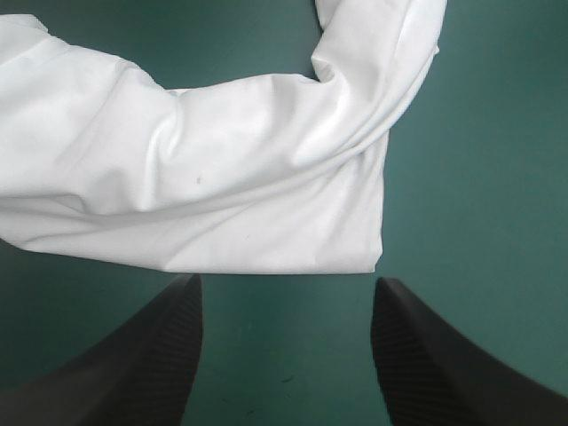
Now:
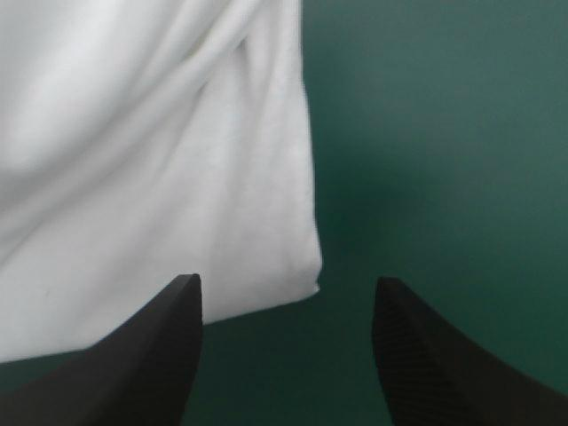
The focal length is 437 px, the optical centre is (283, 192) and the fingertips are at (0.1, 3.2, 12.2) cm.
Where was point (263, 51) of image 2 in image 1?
[371, 156]
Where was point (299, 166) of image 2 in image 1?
[378, 205]
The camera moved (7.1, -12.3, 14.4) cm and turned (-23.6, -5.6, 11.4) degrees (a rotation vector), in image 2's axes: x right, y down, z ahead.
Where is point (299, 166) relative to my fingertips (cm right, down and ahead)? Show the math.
In image 1: (378, 205)
Lens distortion: small
Without the rotation = (378, 205) rotated by (23.6, 5.6, -11.4) degrees = (416, -12)
Shift in y = -12 - 166 = -178 px
Pixels from centre = -12 - 192 = -204 px
Depth = (focal length × move down - pixels from centre × move ahead) / shift = (437 × (-12.3) - (-204) × 14.4) / (-178) = (-5375.1 - (-2937.6)) / (-178) = -2437.5 / (-178) = 13.7 cm
Right of the camera = (x - centre x) × depth / focal length = (299 - 283) × 13.7 / 437 = 0.5 cm
Down from the camera = (y - centre y) × depth / focal length = (166 - 192) × 13.7 / 437 = -0.8 cm
From the fingertips = (right, down, depth) - fingertips = (0.5, -0.8, 13.7) - (0.1, 3.2, 12.2) = (0.4, -4.0, 1.5) cm
Between the fingers? no
